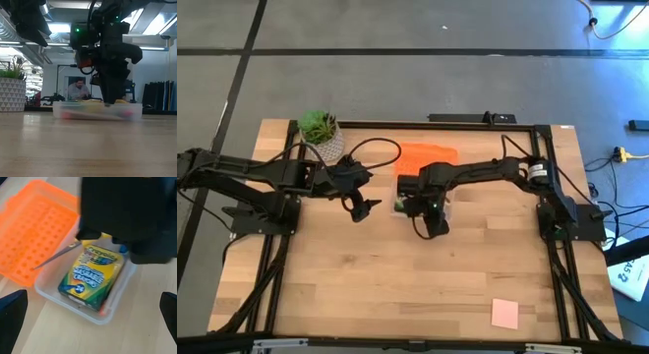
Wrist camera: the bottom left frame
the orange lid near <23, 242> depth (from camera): 356 mm.
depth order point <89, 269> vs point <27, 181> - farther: Point <27, 181>.
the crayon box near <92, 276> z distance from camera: 309 mm.
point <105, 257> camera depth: 326 mm.
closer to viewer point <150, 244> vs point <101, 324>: Point <150, 244>.
